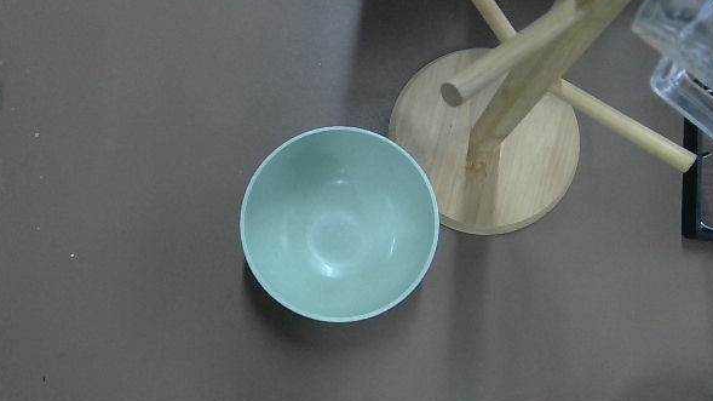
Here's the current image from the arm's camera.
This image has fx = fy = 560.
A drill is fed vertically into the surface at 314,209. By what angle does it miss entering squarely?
21°
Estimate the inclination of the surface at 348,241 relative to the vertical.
88°
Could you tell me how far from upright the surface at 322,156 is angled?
35°
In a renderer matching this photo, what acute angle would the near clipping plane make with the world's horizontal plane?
12°
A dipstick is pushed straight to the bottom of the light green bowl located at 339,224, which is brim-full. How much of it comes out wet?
46 mm
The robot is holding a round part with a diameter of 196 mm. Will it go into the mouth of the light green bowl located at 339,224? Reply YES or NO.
NO
